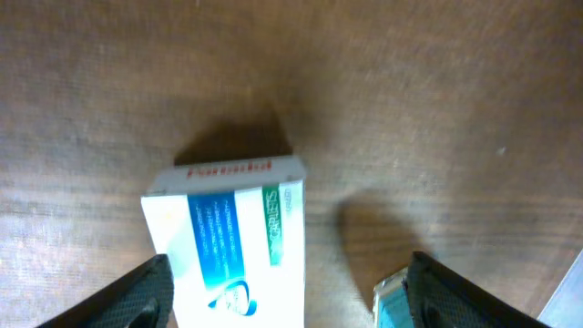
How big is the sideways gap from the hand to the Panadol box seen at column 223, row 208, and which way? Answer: From here, 0.8 inches left.
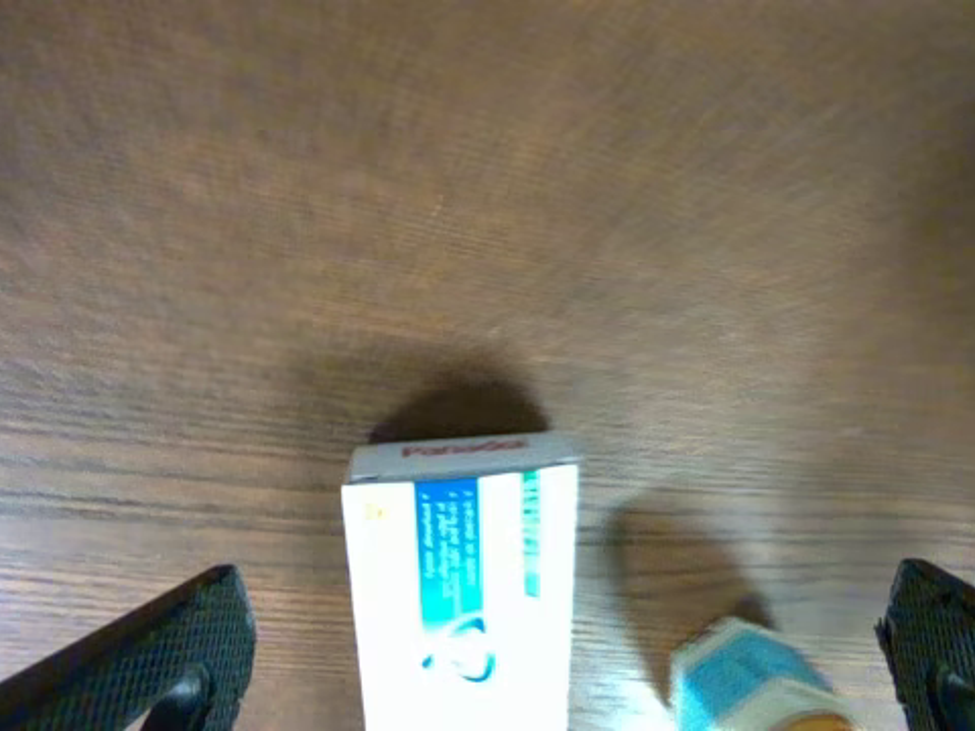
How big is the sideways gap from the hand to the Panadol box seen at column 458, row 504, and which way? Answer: From here, 1.0 inches left.
